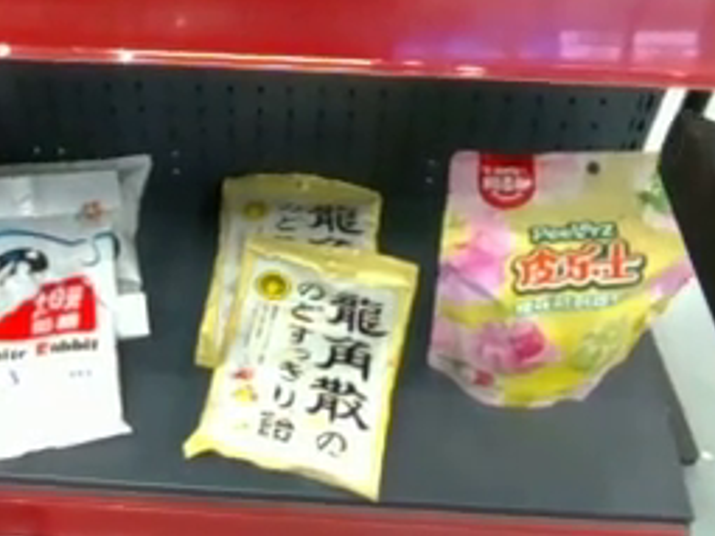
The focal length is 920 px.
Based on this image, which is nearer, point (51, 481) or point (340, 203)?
point (51, 481)

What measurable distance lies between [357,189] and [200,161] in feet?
0.46

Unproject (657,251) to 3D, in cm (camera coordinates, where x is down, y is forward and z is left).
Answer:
(-1.2, 61.9, -18.7)

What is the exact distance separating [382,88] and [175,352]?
0.27 m

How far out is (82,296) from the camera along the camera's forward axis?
2.216 ft

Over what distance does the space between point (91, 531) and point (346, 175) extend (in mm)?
364

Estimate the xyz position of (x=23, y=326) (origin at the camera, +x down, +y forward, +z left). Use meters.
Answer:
(0.044, 0.660, 0.246)

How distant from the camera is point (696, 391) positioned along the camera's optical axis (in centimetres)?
143.8

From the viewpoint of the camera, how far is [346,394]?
677mm

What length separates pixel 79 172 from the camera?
0.74 meters

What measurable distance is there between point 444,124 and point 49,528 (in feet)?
1.46

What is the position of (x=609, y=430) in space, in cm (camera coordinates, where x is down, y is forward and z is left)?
(11.7, 72.1, -17.9)

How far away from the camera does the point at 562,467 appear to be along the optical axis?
2.281 feet

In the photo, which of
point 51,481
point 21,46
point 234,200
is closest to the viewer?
point 21,46

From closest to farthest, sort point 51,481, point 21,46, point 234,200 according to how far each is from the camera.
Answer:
1. point 21,46
2. point 51,481
3. point 234,200

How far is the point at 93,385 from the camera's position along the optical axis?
65.3cm

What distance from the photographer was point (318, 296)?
726mm

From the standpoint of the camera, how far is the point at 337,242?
0.76 metres

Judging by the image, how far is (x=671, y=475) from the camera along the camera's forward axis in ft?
2.31

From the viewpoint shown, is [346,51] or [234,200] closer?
[346,51]

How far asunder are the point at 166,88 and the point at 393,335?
0.28 metres

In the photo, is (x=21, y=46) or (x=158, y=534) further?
(x=158, y=534)
